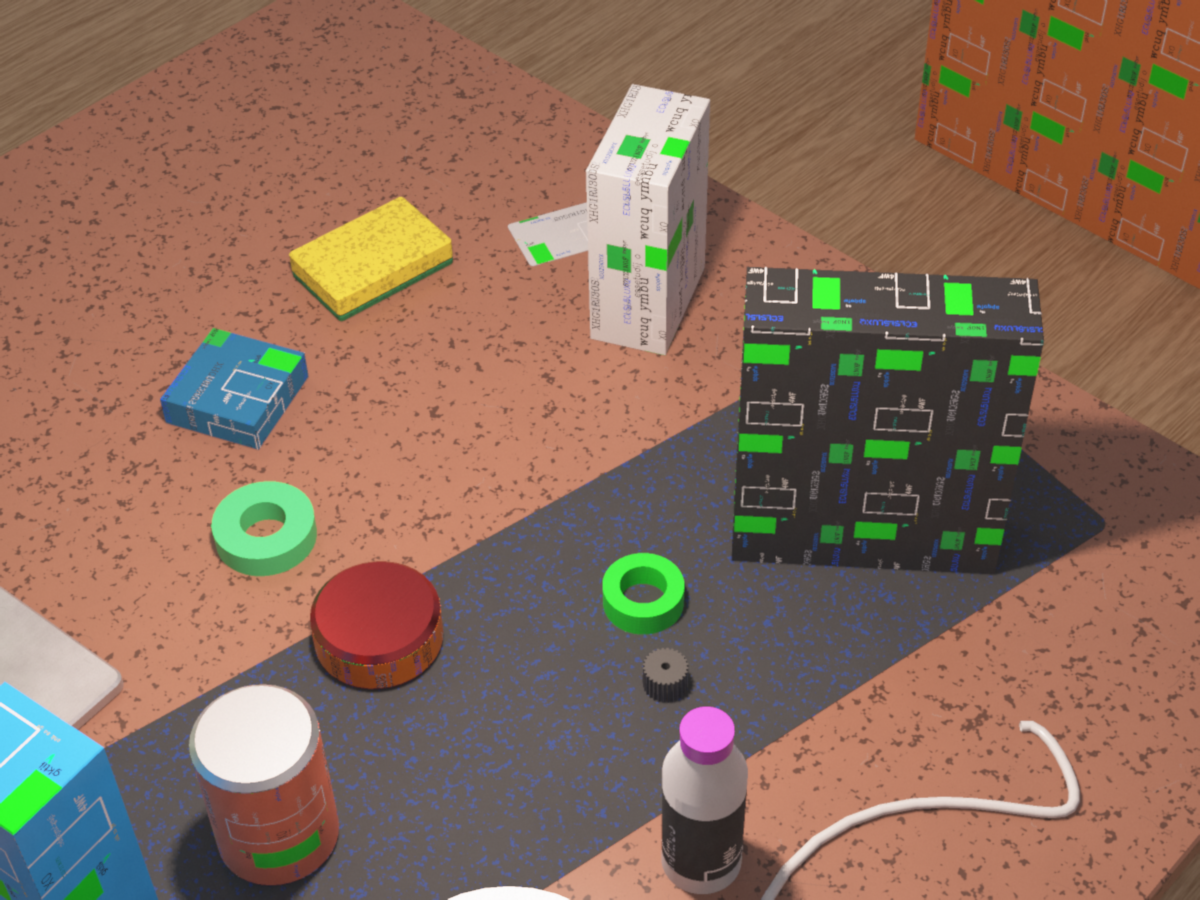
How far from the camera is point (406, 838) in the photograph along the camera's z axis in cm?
119.4

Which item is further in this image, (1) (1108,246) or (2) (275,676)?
(1) (1108,246)

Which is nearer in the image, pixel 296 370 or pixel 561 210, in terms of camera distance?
pixel 296 370

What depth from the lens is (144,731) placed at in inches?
49.20

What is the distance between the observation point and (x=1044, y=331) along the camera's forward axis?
245.0 cm

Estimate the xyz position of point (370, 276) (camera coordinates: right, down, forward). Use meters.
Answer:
(-0.176, -0.133, 1.502)

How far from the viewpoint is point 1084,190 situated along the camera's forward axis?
2537 millimetres

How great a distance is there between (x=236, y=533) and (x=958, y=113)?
1560 mm

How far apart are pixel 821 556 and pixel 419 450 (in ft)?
0.99

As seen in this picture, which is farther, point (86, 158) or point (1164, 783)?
point (86, 158)

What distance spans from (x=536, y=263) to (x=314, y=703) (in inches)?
17.39

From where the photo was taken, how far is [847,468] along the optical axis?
4.130 feet

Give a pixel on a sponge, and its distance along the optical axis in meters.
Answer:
[371,258], 1.516 meters

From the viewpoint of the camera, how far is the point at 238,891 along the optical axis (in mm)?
1171

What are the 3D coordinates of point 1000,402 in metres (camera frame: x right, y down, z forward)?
(0.247, -0.029, 1.204)

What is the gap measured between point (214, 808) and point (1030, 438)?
643 millimetres

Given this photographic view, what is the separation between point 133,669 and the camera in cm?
128.4

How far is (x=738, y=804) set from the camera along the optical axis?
3.638 ft
